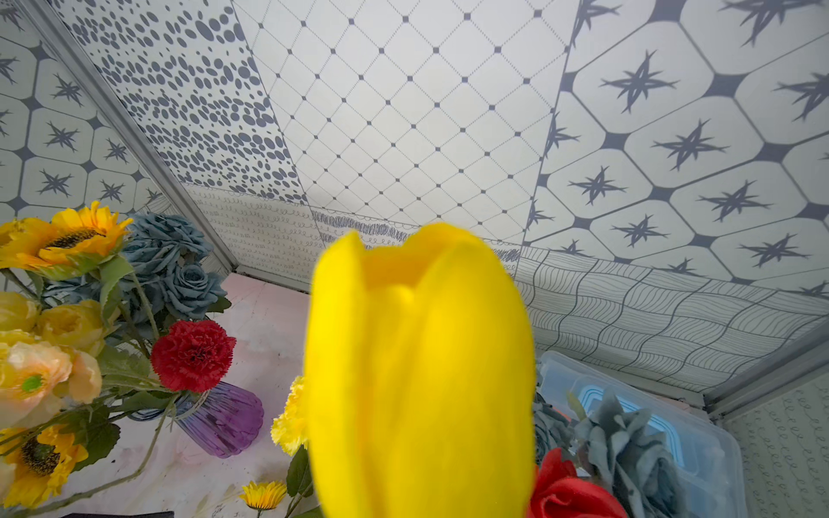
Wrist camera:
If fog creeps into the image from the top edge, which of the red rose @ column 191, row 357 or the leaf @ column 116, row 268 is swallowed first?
the leaf
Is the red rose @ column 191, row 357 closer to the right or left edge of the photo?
left
